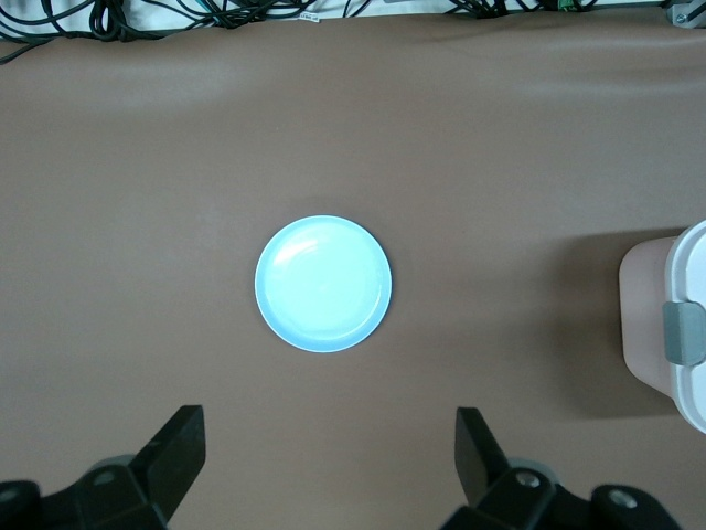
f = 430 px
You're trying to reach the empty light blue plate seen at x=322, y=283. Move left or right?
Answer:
left
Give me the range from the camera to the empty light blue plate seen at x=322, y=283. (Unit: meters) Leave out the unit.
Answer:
0.592
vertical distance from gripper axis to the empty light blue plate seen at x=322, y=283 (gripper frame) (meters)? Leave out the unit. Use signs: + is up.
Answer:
0.006
